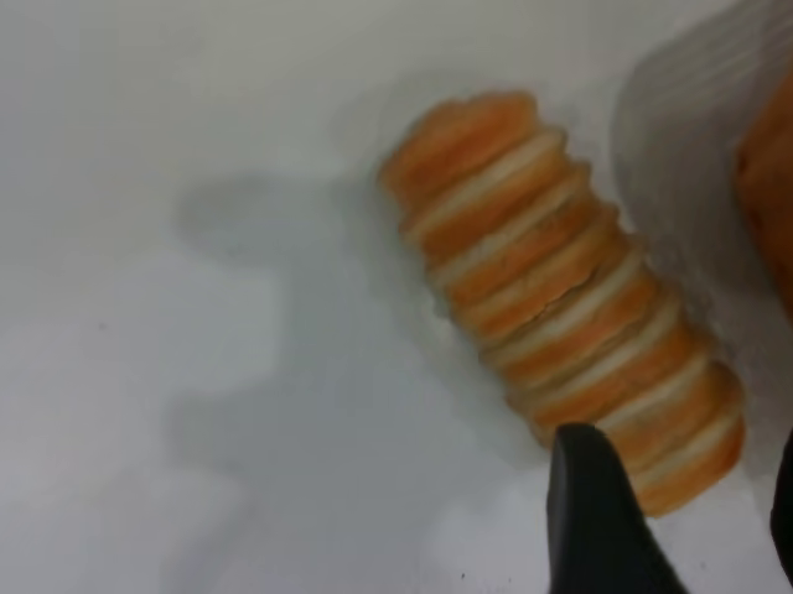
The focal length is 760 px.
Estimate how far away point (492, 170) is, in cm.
22.4
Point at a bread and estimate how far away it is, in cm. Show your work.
Location: (590, 340)
Endpoints: (428, 116), (697, 492)
Apparent size = sqrt((697 - 428)^2 + (492 - 116)^2) = 462 px
Actual size: about 14.4 cm
Distance = focal length * actual size / apparent size = 760 * 14.4 / 462 = 23.7 cm
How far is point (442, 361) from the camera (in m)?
0.268
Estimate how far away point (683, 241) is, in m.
0.273
